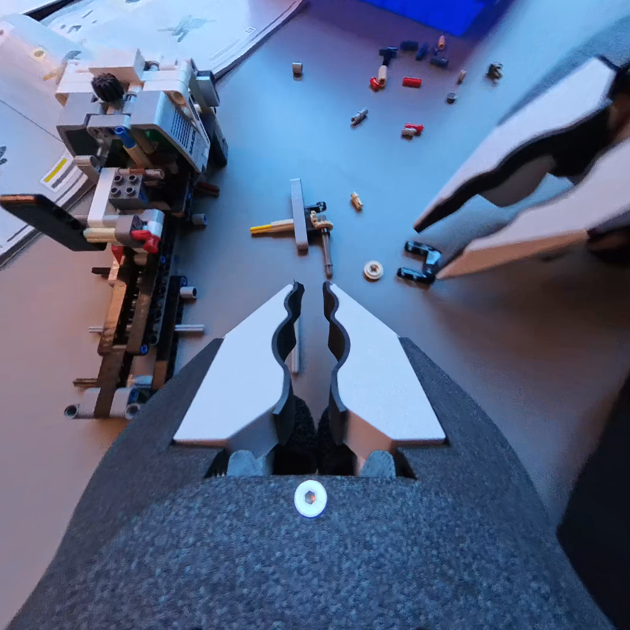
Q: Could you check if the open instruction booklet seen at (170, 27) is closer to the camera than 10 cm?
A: No
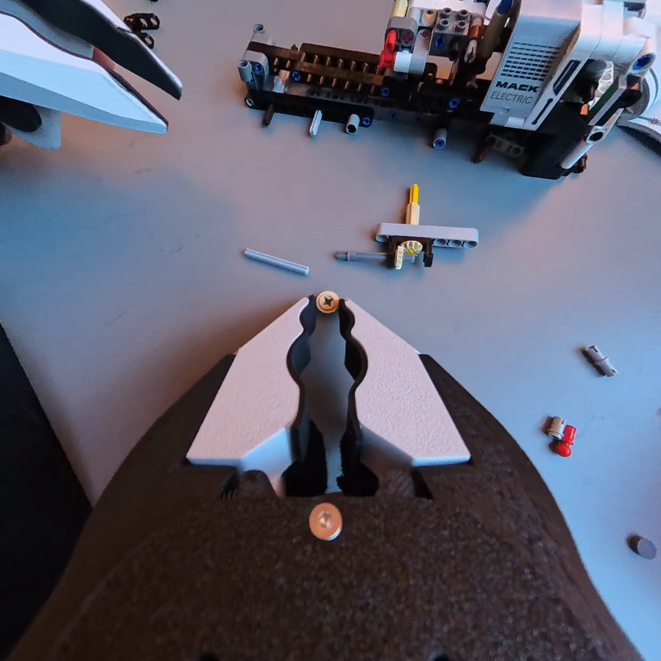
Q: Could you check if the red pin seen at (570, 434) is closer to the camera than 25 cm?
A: Yes
